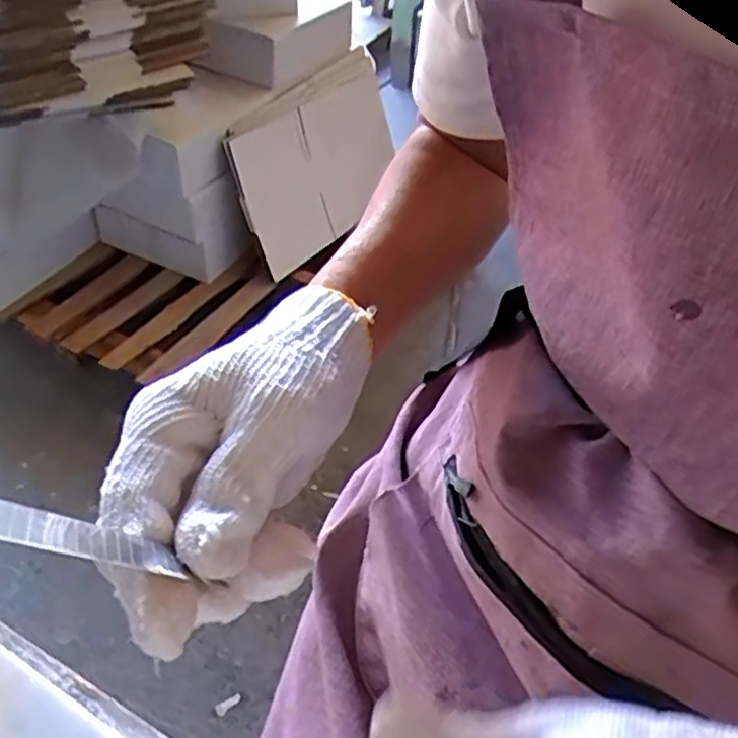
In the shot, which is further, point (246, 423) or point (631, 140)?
point (246, 423)

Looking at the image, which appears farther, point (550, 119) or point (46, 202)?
point (46, 202)

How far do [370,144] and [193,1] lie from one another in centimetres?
55.6

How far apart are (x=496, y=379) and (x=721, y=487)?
0.158 metres

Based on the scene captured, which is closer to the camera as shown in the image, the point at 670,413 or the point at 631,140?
the point at 631,140

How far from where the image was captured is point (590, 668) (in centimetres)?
28.6

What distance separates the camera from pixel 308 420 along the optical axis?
9.79 inches

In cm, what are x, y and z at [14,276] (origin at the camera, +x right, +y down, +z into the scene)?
(-64.8, -17.0, 130.7)

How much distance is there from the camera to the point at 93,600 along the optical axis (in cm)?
116.0

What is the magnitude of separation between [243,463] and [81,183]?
1.151 m

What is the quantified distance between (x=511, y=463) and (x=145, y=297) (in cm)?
122.4

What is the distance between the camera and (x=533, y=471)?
0.310 m

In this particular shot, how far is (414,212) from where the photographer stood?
14.39 inches

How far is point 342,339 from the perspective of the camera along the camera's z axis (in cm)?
28.2

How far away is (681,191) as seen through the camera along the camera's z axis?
0.590 ft

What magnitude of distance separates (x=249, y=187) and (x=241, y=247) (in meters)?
0.174

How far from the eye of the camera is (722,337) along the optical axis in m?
0.190

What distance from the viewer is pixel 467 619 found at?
1.198 feet

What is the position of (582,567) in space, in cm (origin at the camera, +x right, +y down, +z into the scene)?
(8.5, 7.9, 28.5)

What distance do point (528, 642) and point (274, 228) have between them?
1230 millimetres

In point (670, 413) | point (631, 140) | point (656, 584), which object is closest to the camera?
point (631, 140)

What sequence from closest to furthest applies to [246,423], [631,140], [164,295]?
[631,140] < [246,423] < [164,295]

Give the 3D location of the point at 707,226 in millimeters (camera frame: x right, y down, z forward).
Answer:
(85, -36, 179)
